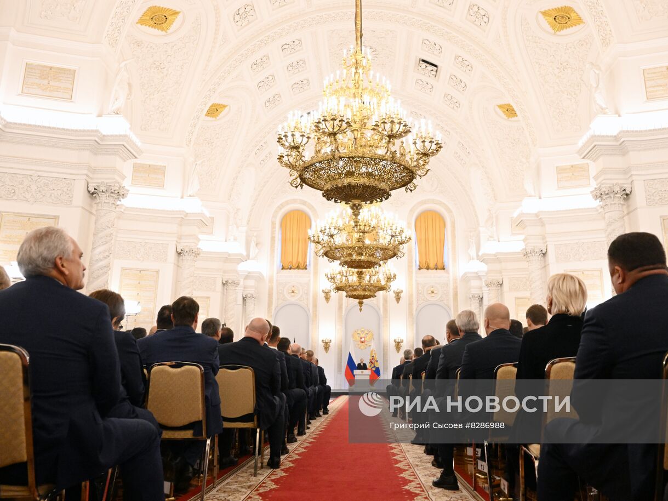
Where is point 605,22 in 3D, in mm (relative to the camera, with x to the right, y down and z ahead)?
(5060, -4238, 9374)

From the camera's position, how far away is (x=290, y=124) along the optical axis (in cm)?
727

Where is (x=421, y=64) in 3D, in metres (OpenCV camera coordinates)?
(2.80, -5.96, 16.35)

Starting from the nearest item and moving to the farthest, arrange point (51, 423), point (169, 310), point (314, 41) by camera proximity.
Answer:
point (51, 423) < point (169, 310) < point (314, 41)

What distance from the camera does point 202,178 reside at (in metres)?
16.4

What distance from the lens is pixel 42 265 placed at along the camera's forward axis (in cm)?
217

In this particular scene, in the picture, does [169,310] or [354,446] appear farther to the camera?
[354,446]

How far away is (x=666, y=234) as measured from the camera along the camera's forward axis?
806 centimetres

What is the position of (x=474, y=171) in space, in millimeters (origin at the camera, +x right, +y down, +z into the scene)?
(5273, -2962, 18981)

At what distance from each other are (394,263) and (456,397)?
18.3 meters

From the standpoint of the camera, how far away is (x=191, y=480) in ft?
14.1

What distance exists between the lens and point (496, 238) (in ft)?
54.6

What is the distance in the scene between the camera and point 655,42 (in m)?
8.79

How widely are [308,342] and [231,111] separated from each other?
1049 cm

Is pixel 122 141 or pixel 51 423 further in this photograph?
pixel 122 141

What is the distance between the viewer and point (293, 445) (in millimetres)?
6744

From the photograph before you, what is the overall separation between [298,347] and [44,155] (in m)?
5.59

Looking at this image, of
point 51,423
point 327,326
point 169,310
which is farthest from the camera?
point 327,326

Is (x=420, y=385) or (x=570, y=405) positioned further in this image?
(x=420, y=385)

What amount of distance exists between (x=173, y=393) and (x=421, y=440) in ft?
13.8

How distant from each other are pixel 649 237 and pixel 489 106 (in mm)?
14528

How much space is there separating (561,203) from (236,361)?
965cm

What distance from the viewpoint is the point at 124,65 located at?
9.62 meters
